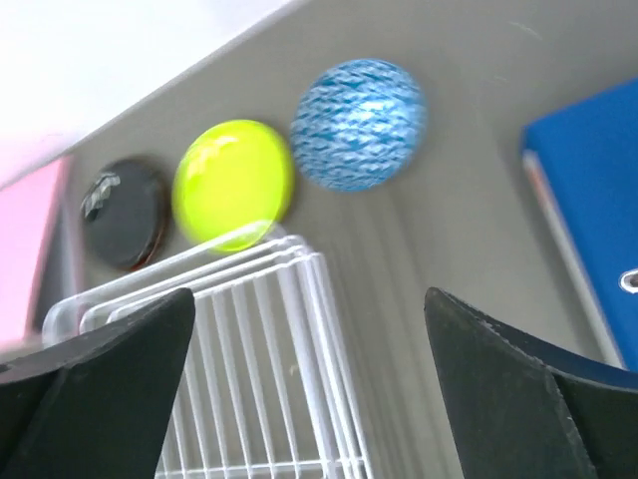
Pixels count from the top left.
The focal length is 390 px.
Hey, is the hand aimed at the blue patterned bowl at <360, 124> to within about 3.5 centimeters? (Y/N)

N

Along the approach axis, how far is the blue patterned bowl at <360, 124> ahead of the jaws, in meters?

0.220 meters

